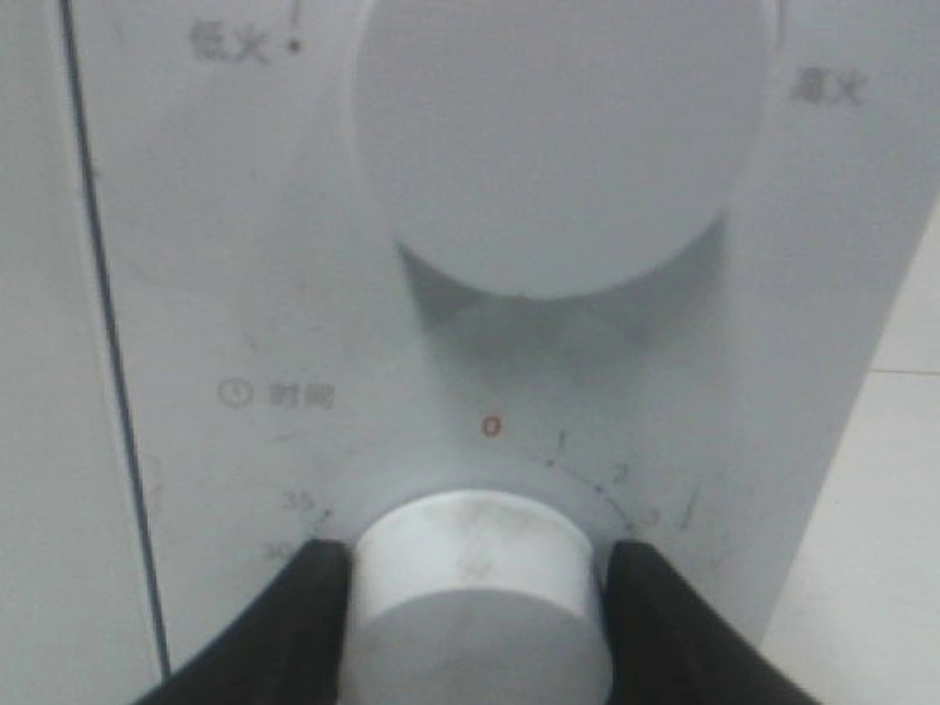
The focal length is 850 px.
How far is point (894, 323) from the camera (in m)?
0.463
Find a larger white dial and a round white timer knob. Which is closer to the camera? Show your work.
Larger white dial: at (560, 122), depth ~ 7.5 cm
Round white timer knob: at (472, 618), depth ~ 10.6 cm
Depths: 7.5 < 10.6
Closer: larger white dial
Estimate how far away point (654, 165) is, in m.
0.077
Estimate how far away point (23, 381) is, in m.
0.107
